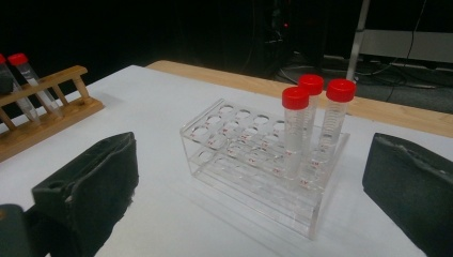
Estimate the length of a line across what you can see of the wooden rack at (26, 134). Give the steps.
Actual span ~ 8.7 cm
Edge pixels: (28, 85), (52, 134)
Span in the image = sqrt((52 - 28)**2 + (134 - 85)**2) = 55 px
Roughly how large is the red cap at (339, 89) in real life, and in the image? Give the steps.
Actual span ~ 2.1 cm
Edge pixels: (327, 87), (354, 93)
Span in the image = sqrt((354 - 327)**2 + (93 - 87)**2) = 28 px
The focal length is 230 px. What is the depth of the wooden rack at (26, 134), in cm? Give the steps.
Depth = focal length * actual span / span in the image = 230 * 8.7 / 55 = 36.4 cm
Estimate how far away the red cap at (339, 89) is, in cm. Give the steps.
Depth = focal length * actual span / span in the image = 230 * 2.1 / 28 = 17.2 cm
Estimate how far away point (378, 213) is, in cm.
22.7
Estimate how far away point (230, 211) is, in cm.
24.9
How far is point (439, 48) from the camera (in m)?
1.28
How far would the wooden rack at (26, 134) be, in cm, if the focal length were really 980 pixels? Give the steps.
Depth = focal length * actual span / span in the image = 980 * 8.7 / 55 = 155.0 cm
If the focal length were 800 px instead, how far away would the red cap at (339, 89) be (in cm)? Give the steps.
Depth = focal length * actual span / span in the image = 800 * 2.1 / 28 = 60.0 cm
